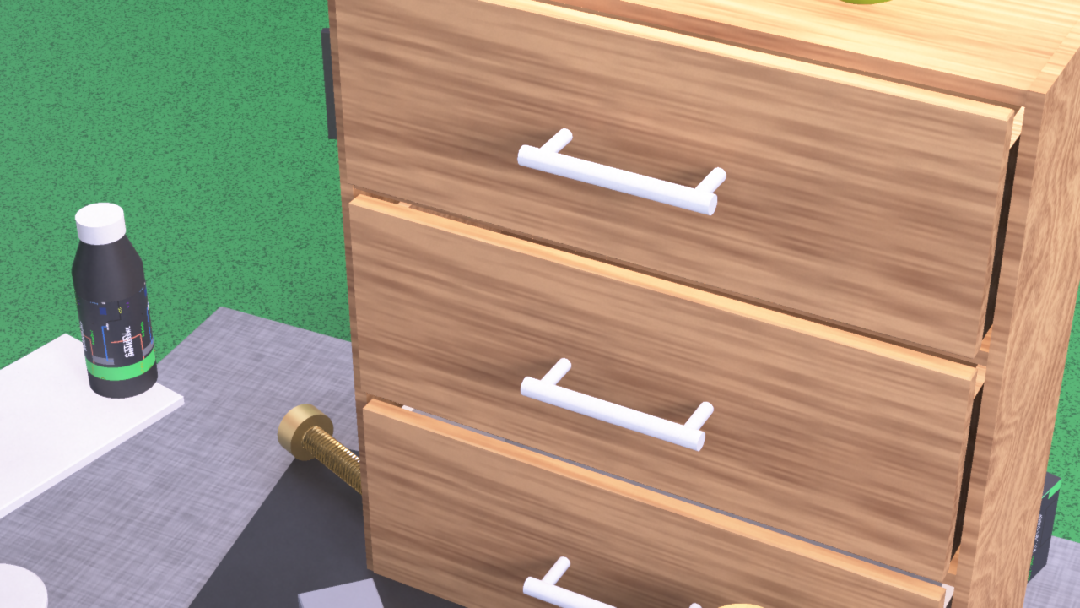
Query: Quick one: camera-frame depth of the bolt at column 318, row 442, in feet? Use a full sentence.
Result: The camera is separated from the bolt at column 318, row 442 by 4.7 ft.
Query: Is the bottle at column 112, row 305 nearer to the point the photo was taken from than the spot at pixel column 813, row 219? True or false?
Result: false
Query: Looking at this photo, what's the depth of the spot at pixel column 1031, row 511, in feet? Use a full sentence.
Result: The image puts the spot at pixel column 1031, row 511 at a depth of 4.0 ft.
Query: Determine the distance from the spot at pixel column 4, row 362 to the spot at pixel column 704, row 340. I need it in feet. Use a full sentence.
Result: A straight line from the spot at pixel column 4, row 362 to the spot at pixel column 704, row 340 would be 6.0 ft long.
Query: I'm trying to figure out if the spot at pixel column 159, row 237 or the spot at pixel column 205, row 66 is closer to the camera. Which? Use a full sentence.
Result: Looking at the spot at pixel column 159, row 237 and the spot at pixel column 205, row 66, what sits nearer the lens is the spot at pixel column 159, row 237.
